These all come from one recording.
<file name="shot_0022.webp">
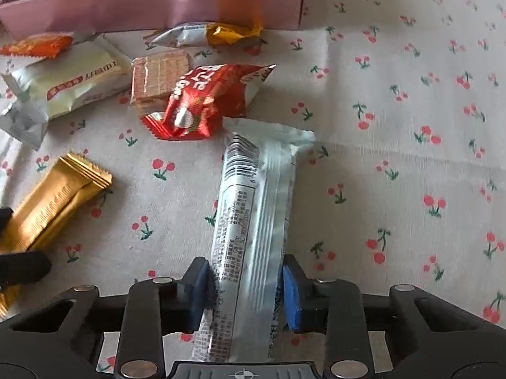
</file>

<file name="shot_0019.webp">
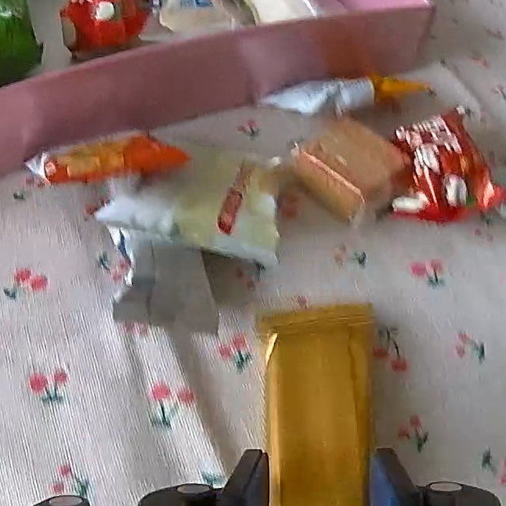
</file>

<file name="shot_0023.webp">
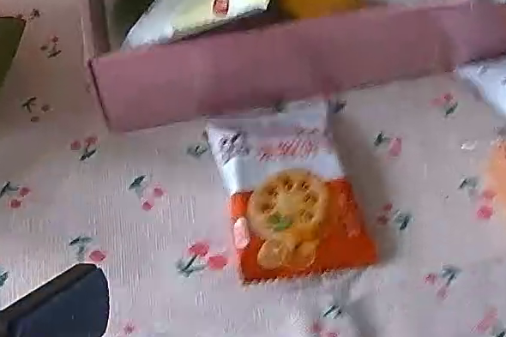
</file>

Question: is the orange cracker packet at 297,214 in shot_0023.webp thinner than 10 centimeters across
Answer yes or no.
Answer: yes

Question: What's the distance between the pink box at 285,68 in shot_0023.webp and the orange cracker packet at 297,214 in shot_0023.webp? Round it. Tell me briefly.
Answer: It's about 6 centimeters.

